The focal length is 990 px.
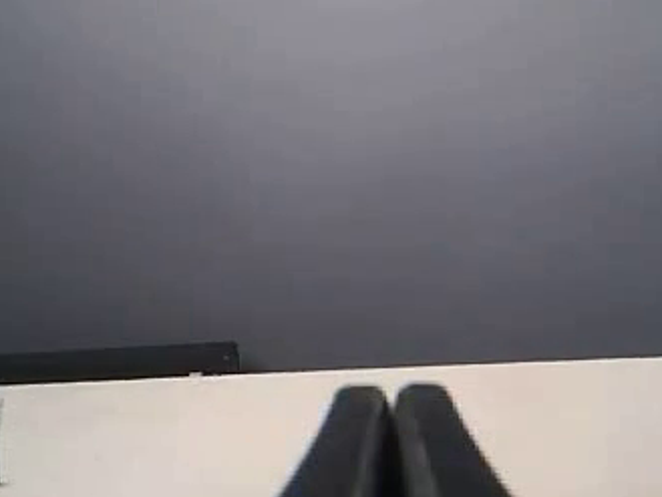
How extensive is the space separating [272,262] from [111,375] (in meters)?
0.219

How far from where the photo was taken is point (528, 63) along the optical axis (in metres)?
1.021

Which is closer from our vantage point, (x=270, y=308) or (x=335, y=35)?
(x=335, y=35)

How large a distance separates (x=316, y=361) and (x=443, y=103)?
0.363m

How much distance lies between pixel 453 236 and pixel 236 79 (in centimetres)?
30.4

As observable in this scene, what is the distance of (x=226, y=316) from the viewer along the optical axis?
1181mm

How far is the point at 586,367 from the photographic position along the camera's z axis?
83.5 centimetres

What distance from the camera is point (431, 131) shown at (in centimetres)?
106.0

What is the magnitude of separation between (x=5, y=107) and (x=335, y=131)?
13.53 inches

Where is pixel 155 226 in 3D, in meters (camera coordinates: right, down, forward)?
(-0.195, -0.025, 1.120)

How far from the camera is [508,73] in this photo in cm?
102.8

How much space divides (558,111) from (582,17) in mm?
105

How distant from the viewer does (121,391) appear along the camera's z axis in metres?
0.815

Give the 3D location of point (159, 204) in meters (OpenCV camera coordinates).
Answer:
(-0.189, -0.049, 1.105)

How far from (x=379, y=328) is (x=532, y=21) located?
1.339 ft

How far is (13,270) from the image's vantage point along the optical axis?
1.156m

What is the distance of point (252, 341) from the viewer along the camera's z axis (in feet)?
3.934

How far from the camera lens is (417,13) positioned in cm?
99.3

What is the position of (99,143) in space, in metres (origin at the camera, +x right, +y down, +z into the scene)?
(-0.246, -0.112, 1.068)

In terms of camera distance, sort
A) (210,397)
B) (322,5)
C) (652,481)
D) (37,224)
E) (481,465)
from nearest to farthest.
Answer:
(481,465) → (652,481) → (210,397) → (322,5) → (37,224)

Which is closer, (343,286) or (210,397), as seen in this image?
(210,397)

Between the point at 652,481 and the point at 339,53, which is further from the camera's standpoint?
the point at 339,53

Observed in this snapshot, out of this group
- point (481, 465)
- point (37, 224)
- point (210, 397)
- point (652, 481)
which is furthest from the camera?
point (37, 224)
